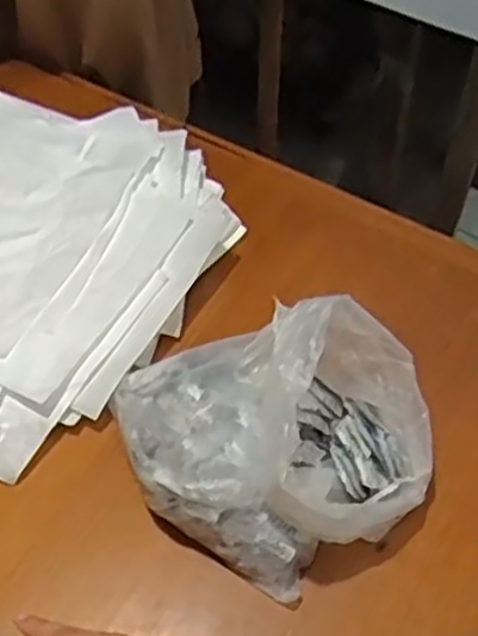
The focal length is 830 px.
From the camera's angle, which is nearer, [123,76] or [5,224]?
[5,224]

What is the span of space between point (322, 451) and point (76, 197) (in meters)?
0.33

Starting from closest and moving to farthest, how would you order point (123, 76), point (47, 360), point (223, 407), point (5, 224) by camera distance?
point (223, 407)
point (47, 360)
point (5, 224)
point (123, 76)

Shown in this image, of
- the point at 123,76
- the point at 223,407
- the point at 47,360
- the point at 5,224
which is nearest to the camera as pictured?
the point at 223,407

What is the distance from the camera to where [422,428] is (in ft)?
1.93

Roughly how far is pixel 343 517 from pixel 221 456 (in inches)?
3.57

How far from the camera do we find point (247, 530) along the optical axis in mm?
552

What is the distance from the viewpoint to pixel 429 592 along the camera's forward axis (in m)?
0.56

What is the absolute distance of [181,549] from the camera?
1.899 feet

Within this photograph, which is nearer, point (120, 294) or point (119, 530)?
point (119, 530)

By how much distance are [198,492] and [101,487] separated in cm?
10.4

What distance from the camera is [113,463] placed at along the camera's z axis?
0.62m

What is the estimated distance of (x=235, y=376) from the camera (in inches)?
22.32

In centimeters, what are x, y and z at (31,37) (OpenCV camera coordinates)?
(-21.2, -28.3, 91.5)

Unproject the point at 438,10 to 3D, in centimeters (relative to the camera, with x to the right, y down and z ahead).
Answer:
(23.3, -35.4, 101.4)

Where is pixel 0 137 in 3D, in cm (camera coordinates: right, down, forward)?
(-22.0, -16.3, 81.2)

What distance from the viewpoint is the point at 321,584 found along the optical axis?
22.12 inches

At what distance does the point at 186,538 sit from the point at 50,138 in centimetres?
41.4

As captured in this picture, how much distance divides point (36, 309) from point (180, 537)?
0.22m

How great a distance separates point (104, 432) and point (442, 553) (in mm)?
274

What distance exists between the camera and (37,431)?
2.076 ft

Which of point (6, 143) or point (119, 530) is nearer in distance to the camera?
point (119, 530)

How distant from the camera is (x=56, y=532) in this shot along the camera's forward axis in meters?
0.59
